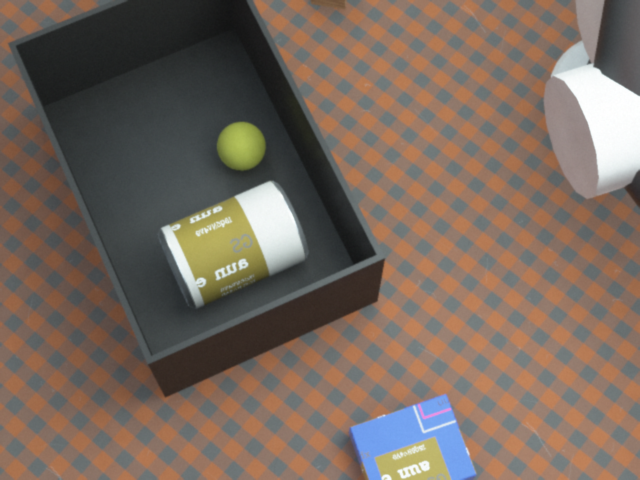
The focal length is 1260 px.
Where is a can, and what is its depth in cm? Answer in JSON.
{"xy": [233, 244], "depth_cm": 102.8}
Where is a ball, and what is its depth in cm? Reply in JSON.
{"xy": [241, 146], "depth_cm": 109.1}
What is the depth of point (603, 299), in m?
1.093
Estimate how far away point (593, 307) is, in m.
1.091
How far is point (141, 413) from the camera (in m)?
1.057
